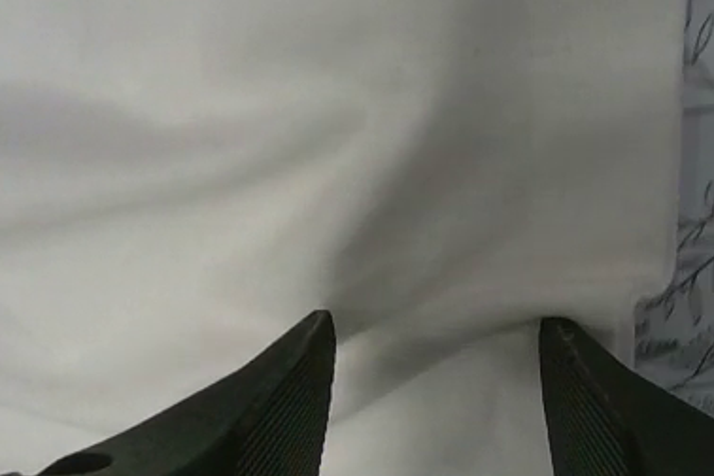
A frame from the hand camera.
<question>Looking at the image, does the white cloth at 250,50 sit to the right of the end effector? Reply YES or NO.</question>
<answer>NO</answer>
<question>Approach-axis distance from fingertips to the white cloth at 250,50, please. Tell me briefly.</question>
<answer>Roughly 44 mm.</answer>
